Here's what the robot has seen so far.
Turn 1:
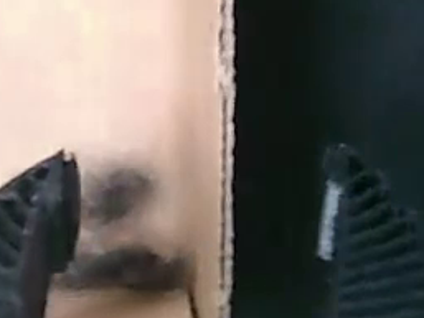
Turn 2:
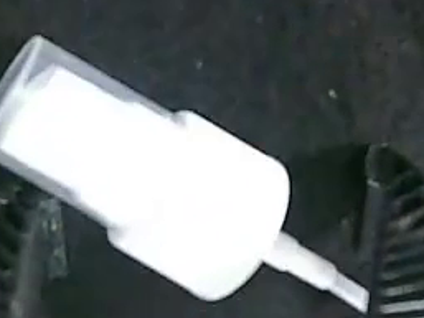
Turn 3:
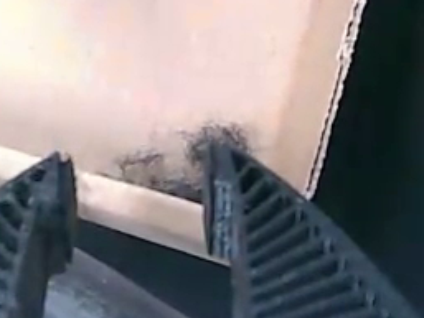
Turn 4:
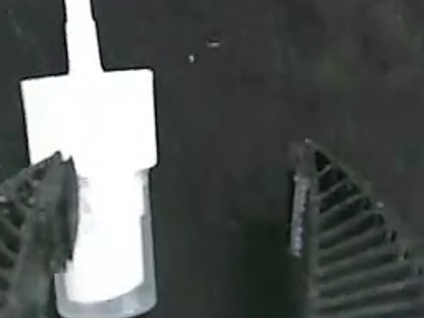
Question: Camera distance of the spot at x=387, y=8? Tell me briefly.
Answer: Estimated at 14.5 centimetres.

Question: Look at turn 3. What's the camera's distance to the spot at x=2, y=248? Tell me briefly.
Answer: 10.7 centimetres, roughly.

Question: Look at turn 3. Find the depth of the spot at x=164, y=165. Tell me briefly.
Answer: Roughly 20.2 centimetres.

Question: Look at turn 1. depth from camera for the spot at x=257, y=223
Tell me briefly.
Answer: Roughly 16.3 centimetres.

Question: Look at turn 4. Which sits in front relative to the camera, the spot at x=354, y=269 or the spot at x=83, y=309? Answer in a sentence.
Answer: The spot at x=354, y=269 is closer.

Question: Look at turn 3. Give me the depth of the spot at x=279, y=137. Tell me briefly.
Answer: 20.2 centimetres, roughly.

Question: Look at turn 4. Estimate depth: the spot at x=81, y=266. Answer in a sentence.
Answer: It's about 13.7 centimetres away.

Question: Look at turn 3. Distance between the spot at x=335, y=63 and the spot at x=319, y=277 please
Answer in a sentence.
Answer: It comes to 6.9 centimetres.

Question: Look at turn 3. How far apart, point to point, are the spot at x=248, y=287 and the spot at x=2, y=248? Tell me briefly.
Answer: Around 3.5 centimetres.

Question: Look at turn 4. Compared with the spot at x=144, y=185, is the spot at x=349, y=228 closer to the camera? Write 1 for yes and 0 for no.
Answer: 1

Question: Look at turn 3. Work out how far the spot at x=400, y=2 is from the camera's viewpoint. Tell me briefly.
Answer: 21.6 centimetres.

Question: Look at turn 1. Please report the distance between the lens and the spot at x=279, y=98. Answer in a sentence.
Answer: Its depth is about 16.3 centimetres.

